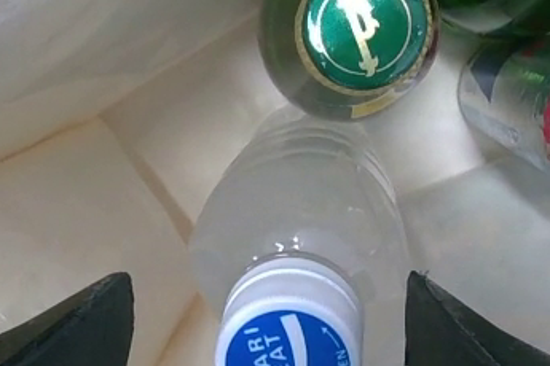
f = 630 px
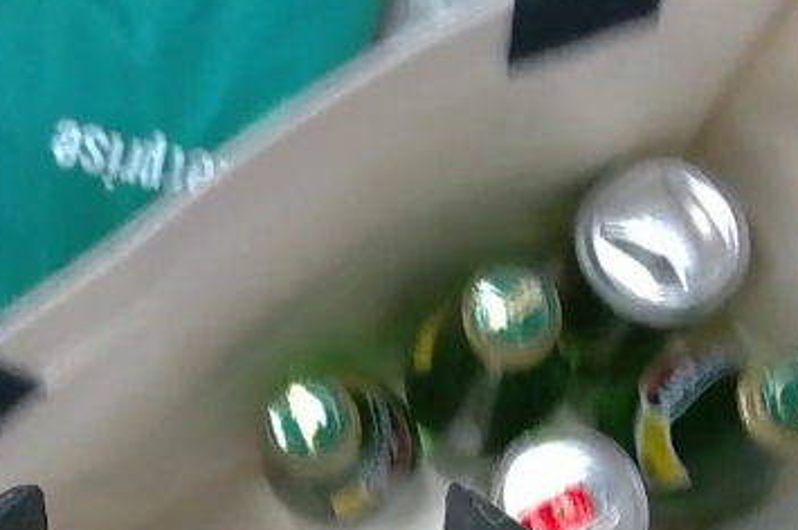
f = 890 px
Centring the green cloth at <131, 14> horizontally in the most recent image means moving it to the right.
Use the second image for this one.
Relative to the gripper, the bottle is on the right.
